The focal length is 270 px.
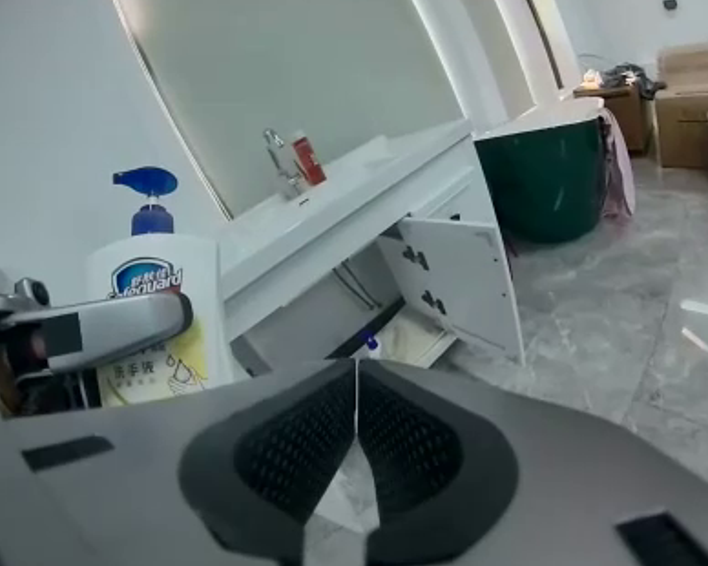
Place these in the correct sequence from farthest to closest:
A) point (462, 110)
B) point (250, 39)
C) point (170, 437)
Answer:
point (462, 110) → point (250, 39) → point (170, 437)

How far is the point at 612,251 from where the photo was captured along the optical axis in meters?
0.977

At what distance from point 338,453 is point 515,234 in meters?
1.536

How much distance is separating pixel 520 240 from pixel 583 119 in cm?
72.4

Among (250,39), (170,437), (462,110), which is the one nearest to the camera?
(170,437)

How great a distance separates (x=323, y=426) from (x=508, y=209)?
137.8 cm

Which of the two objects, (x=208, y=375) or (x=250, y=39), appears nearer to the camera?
(x=208, y=375)

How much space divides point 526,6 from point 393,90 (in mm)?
2054

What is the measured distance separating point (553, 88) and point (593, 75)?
0.589 metres

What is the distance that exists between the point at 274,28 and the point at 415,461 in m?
1.457

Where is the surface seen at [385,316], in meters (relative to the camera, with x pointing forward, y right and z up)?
(1.345, 0.152, -0.164)

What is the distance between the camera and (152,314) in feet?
0.415

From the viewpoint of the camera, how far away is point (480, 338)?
783mm

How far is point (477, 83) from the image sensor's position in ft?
4.360

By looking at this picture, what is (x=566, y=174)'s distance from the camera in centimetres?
93.1

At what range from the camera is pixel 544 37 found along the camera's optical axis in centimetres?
172.8

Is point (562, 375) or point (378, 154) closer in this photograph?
point (562, 375)

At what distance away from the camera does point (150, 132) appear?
0.717m

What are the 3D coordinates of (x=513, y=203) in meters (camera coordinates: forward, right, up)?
(1.138, 0.750, 0.344)

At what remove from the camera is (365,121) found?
121.2cm

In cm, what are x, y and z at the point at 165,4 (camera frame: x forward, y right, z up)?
(63.1, -80.7, 107.2)

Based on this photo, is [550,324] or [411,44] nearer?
[550,324]

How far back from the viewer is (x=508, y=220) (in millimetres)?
1262
